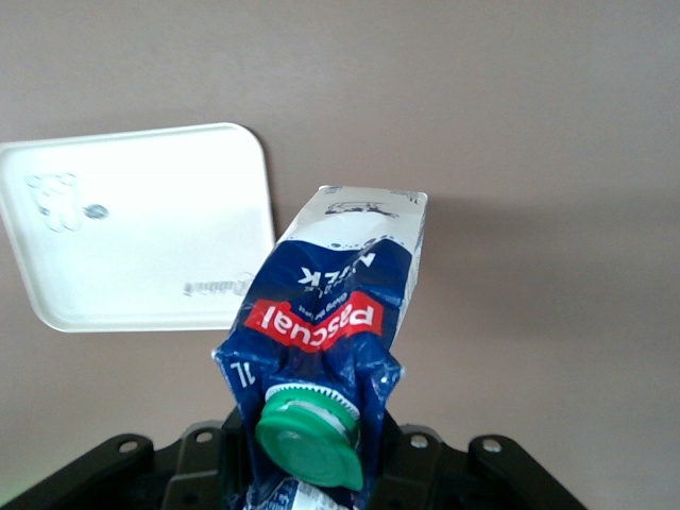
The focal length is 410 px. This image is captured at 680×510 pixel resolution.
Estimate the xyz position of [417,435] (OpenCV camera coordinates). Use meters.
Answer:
(0.021, 0.051, 0.117)

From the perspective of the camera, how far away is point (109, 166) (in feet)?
1.42

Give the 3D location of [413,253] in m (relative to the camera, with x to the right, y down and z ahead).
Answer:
(0.032, -0.001, 0.186)

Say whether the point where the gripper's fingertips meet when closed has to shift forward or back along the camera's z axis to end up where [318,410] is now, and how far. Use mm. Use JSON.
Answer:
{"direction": "back", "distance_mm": 50}

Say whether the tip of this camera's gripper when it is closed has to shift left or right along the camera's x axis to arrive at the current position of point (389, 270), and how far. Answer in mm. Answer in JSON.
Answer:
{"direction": "right", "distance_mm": 29}

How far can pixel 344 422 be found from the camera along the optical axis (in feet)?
0.38

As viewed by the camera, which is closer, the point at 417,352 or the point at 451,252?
the point at 451,252

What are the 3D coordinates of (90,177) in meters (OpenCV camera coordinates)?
(-0.272, -0.085, 0.440)

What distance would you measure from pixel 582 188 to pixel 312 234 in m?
0.31

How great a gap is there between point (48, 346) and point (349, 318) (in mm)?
548

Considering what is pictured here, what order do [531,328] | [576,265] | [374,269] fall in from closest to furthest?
[374,269] < [576,265] < [531,328]

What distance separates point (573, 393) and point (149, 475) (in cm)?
46.7

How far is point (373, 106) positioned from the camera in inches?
15.17

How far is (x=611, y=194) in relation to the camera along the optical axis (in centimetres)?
38.1

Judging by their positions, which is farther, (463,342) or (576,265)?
(463,342)

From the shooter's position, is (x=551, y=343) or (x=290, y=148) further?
(x=551, y=343)

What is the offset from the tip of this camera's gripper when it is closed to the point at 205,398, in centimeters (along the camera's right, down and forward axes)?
(-16.1, 11.8, 34.7)

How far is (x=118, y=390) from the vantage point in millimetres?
527

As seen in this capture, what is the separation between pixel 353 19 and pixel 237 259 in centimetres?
26.0

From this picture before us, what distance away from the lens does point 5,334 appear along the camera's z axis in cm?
52.3

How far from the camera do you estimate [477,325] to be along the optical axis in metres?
0.44

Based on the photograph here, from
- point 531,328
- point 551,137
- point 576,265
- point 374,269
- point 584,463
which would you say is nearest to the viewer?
point 374,269

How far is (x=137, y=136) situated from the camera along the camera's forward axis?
0.42 meters

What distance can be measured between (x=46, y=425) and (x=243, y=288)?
1.233 feet

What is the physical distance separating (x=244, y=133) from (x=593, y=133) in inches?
12.78

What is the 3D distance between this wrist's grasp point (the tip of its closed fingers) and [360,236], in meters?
0.08

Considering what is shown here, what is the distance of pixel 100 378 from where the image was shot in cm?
52.4
